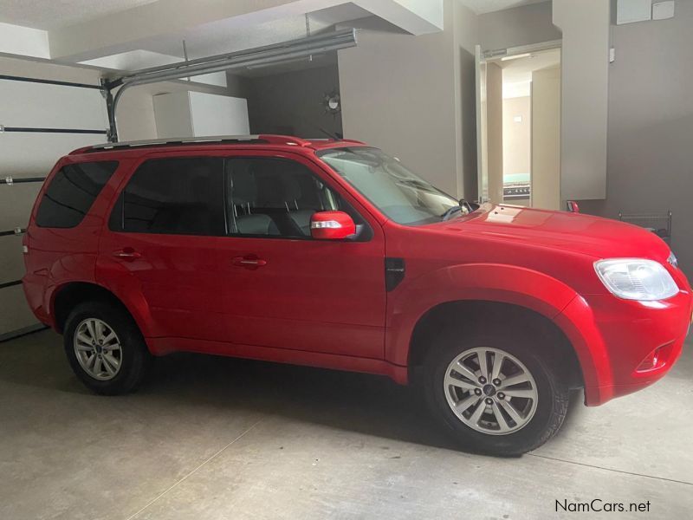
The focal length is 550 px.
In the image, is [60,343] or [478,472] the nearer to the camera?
[478,472]

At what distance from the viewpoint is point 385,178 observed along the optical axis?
11.0ft

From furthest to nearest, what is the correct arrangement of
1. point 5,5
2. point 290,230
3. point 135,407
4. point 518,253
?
point 5,5, point 135,407, point 290,230, point 518,253

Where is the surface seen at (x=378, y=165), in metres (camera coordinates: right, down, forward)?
(0.20, -0.61, 3.50)

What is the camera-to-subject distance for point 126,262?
3496mm

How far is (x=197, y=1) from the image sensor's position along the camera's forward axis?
189 inches

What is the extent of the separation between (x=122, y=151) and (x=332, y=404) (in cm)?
217

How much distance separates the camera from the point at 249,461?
2.88m

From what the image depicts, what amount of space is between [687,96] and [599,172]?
3.53ft

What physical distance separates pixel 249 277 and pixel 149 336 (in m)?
0.91

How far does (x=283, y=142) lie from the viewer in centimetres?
326

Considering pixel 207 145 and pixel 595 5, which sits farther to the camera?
pixel 595 5

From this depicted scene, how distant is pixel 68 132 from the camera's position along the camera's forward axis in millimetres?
6121

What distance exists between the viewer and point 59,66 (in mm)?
6078

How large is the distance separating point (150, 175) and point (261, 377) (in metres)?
1.61

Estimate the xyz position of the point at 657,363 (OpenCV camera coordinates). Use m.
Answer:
(1.43, 0.48, 2.50)

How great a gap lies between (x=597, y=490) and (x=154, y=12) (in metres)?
5.10

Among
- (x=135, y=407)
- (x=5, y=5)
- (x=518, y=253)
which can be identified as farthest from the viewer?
(x=5, y=5)

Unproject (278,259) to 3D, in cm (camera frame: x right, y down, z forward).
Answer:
(-38, 0, 308)

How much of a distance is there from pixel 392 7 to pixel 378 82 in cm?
151

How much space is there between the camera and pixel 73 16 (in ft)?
17.2

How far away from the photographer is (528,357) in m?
2.60

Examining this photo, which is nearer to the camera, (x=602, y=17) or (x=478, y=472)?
(x=478, y=472)
